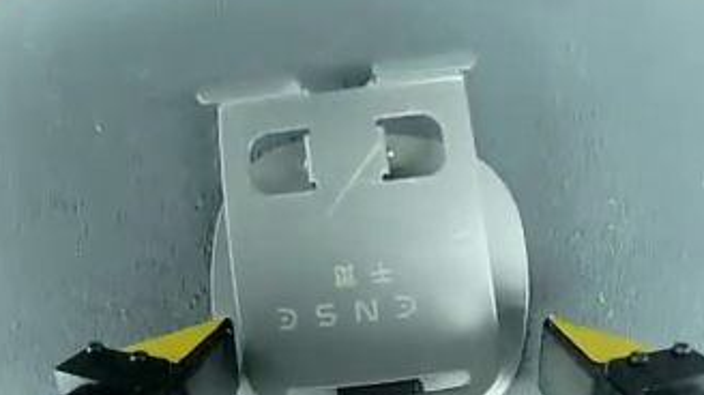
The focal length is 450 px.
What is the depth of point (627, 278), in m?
0.120
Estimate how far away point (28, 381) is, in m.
0.110
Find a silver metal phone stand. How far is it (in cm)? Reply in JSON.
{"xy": [363, 262], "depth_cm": 10.0}
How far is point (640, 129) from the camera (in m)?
0.126
